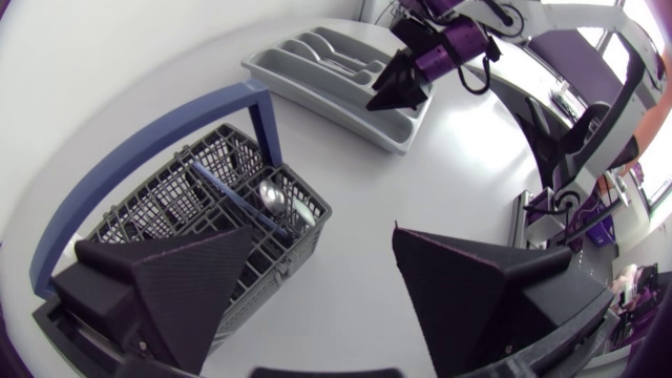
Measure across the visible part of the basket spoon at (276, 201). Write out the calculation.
Physical size ≈ 3.0 cm
Edge pixels: (259, 184), (287, 212)
Size in pixels = √((287 - 259)² + (212 - 184)²) = 40 px
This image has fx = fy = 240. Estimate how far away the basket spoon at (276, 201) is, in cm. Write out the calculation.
Distance from the camera = focal length · physical size / size in pixels = 240 · 3.0 / 40 = 18.0 cm
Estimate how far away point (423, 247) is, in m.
0.076
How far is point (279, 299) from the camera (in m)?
0.246
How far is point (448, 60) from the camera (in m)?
0.248
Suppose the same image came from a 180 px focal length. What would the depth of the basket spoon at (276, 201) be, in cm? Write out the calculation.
Distance from the camera = focal length · physical size / size in pixels = 180 · 3.0 / 40 = 13.5 cm
